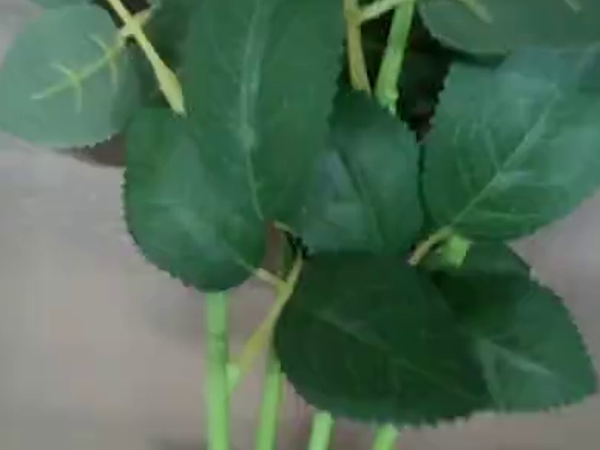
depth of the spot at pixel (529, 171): 0.124 m
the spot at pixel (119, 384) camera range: 0.177 m
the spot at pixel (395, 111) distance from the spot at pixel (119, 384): 0.113 m
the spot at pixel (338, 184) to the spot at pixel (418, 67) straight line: 0.038 m
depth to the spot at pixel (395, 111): 0.139 m
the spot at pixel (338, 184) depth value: 0.124 m
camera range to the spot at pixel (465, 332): 0.122 m
